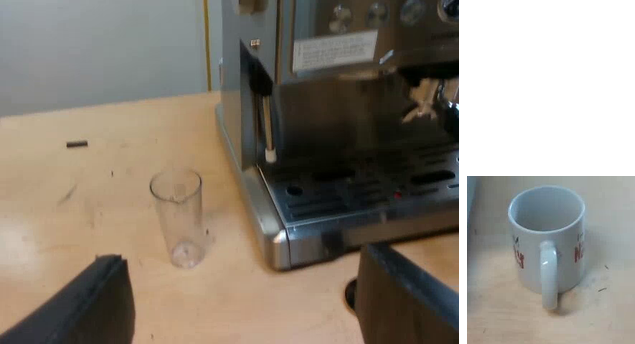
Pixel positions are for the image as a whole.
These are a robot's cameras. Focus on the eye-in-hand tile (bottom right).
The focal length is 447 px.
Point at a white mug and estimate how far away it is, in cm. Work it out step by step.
Position in the image: (547, 244)
Edge pixels: (546, 185), (546, 307)
Apparent size = 307 - 185 = 122 px
Real size ≈ 13.4 cm
Depth = focal length × real size / apparent size = 447 × 13.4 / 122 = 49.1 cm
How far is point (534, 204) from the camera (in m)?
0.500
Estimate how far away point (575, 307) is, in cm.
49.1
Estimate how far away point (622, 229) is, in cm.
57.4
